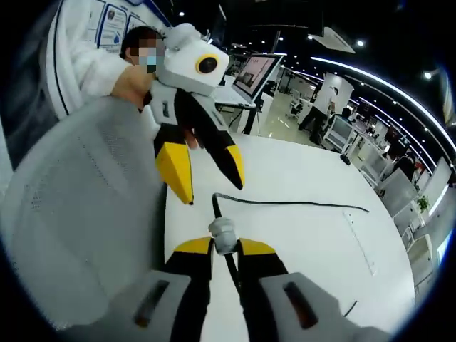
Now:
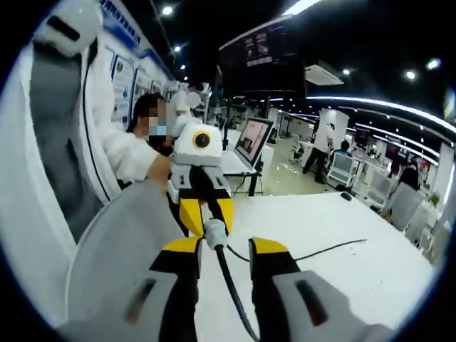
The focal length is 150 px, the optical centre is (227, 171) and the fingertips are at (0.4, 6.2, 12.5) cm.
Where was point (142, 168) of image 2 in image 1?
[109, 82]
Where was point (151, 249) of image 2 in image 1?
[117, 180]
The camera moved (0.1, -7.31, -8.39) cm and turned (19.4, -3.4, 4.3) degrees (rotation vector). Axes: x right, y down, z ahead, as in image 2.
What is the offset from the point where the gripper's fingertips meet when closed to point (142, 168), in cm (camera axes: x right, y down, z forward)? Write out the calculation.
Match in image 1: (109, 82)
Lens distortion: too large to triangulate
Depth ≈ 29.9 cm
Right of the camera ≈ -18.9 cm
Down from the camera ≈ -0.7 cm
From the fingertips = (right, down, depth) - fingertips = (-18.9, -0.7, 29.9) - (0.4, 6.2, 12.5) = (-19.3, -6.9, 17.4) cm
Is that point where the fingertips would close? no
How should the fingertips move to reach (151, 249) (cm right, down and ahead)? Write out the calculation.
Match in image 1: (117, 180)
Lens distortion: too large to triangulate
Depth ≈ 26.7 cm
Right of the camera ≈ -16.6 cm
Down from the camera ≈ 17.2 cm
From the fingertips = (right, down, depth) - fingertips = (-16.6, 17.2, 26.7) - (0.4, 6.2, 12.5) = (-17.0, 11.0, 14.2) cm
Is that point where the fingertips would close? no
